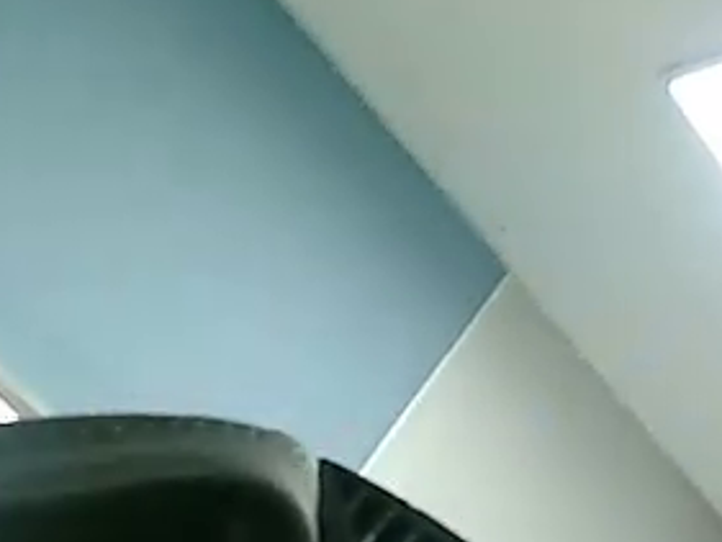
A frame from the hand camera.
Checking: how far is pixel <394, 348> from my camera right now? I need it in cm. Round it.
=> Its depth is about 239cm.
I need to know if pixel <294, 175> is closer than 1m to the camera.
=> No.
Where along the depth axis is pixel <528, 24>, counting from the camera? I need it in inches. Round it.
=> The depth is 74in.
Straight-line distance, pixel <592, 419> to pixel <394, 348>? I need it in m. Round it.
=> Roughly 0.51m in a straight line.
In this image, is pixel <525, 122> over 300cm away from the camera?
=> No.
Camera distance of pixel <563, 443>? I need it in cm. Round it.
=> It's 253cm away.
